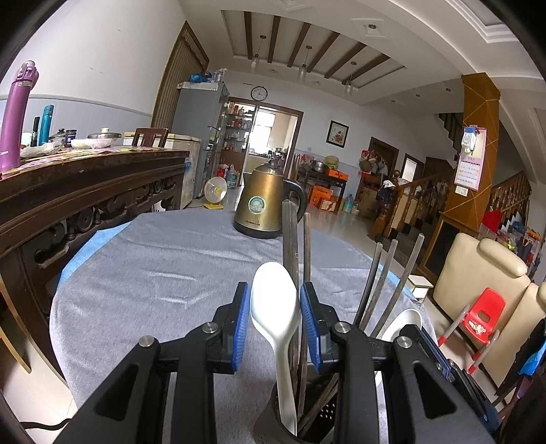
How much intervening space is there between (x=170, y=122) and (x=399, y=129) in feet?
17.444

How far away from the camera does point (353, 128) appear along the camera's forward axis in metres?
4.336

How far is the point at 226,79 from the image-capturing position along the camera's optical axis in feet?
12.111

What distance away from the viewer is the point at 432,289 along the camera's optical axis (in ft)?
5.454

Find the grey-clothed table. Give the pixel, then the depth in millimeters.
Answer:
(143, 273), 342 millimeters

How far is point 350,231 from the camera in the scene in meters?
3.291

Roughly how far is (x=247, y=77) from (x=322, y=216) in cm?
353.2

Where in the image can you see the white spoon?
[275,307]

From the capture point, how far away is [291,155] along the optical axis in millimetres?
4571

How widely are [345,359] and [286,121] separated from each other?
16.832 feet

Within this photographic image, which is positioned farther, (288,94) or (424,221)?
(288,94)

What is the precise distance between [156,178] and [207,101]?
245.5 centimetres

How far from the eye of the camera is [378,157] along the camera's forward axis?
15.159 feet

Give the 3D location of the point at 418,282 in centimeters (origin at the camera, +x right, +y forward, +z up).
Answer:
(128.9, 149.3, -42.4)

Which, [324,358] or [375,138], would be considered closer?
[324,358]

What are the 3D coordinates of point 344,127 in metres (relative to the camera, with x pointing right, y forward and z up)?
(1.718, 4.325, 2.550)

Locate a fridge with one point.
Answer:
[201,137]

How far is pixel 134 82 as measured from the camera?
1.295 metres

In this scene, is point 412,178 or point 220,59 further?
point 412,178

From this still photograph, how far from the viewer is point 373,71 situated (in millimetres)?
2402

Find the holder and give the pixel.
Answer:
[273,425]
